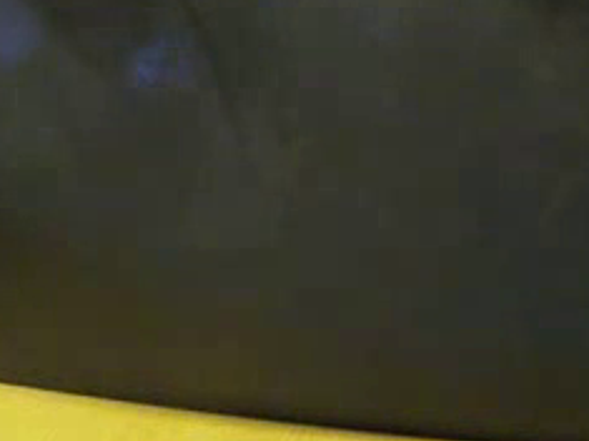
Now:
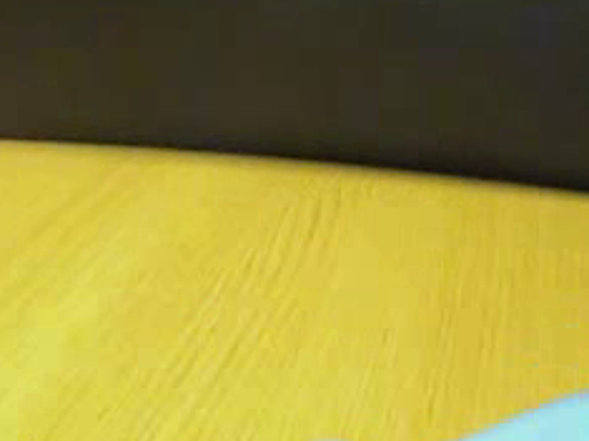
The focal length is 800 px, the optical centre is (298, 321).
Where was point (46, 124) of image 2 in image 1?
[86, 378]
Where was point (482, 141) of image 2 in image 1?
[394, 404]
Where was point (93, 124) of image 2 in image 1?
[122, 381]
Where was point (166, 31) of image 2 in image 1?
[179, 324]
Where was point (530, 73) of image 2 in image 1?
[426, 360]
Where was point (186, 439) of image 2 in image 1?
out of view
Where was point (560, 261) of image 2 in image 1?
out of view
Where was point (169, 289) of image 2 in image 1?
out of view
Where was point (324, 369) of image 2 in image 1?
out of view
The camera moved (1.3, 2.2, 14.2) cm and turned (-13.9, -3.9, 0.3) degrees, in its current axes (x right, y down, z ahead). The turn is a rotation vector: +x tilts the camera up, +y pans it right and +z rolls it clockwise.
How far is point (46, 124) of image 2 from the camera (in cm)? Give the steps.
Same point in image 1: (86, 378)
Lens distortion: too large to triangulate
Depth by eye ~ 31.7 cm
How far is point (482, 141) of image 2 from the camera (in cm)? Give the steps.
Same point in image 1: (394, 404)
Lens distortion: too large to triangulate
Depth by eye ~ 28.2 cm
